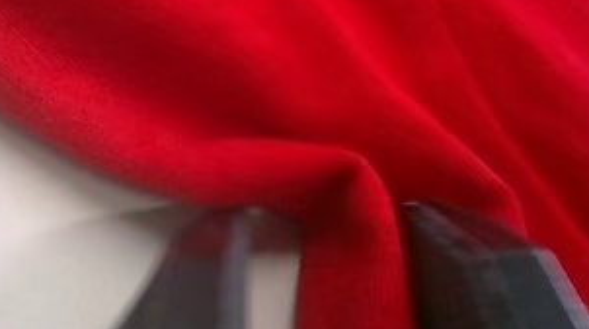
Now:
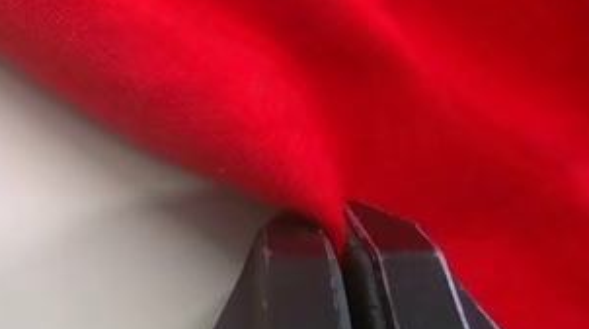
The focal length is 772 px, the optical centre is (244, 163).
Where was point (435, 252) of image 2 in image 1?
on the gripper
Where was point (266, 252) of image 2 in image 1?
on the gripper
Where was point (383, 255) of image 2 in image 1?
on the gripper
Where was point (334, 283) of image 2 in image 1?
on the gripper
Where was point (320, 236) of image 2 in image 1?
on the gripper
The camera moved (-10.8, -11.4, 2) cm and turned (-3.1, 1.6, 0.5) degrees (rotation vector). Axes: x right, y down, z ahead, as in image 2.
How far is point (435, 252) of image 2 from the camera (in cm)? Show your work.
Same point in image 1: it moves with the camera, so can't triangulate
Depth ~ 7.4 cm
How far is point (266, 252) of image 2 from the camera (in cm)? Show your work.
Same point in image 1: it moves with the camera, so can't triangulate
Depth ~ 7.5 cm
